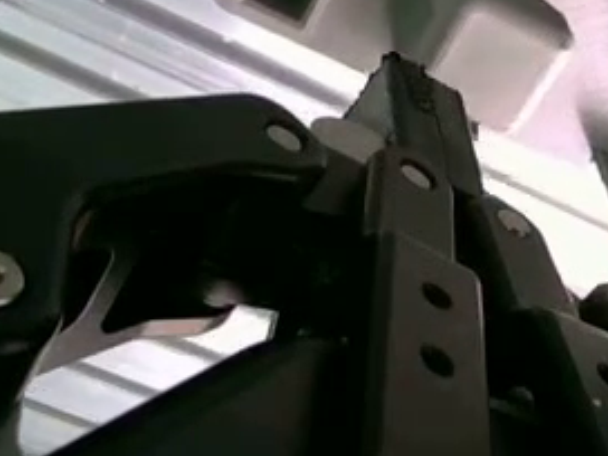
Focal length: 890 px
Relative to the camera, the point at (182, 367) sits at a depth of 46.1cm.
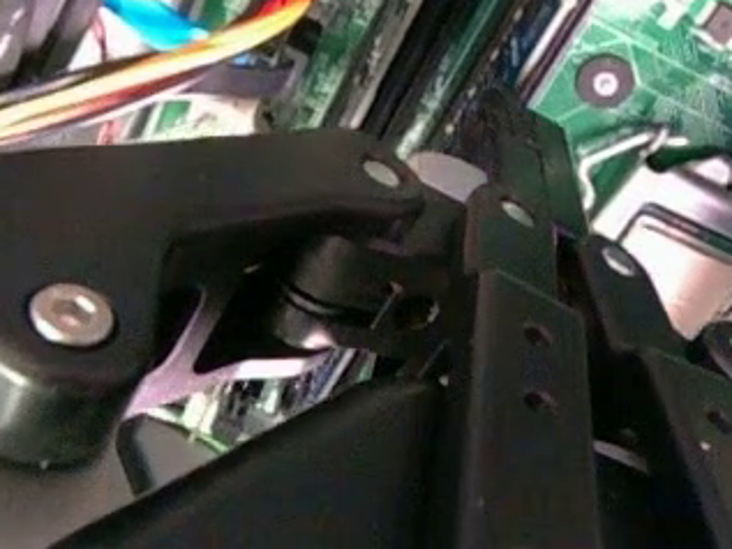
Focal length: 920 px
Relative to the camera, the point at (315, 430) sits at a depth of 8.1cm.
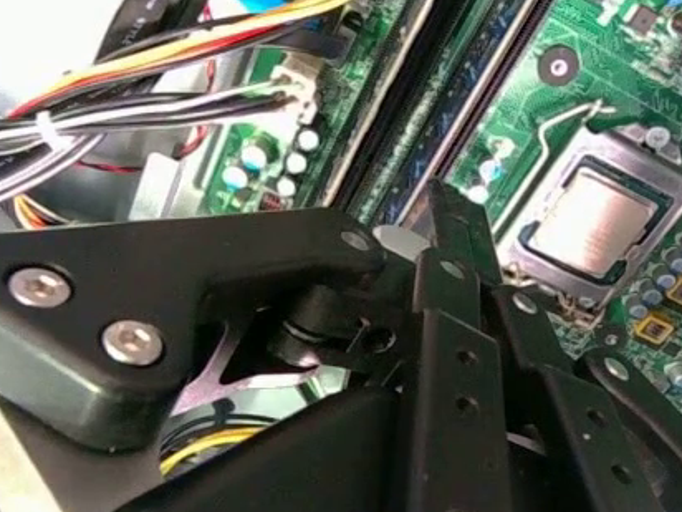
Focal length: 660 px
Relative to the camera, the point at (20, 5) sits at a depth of 21.6cm.
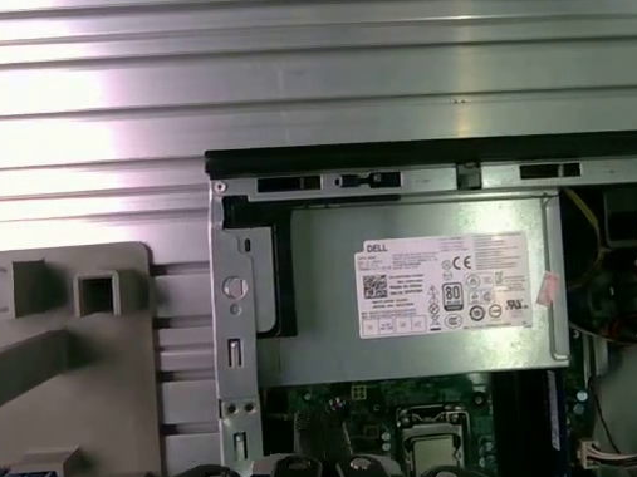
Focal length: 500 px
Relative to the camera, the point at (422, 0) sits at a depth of 38.5cm.
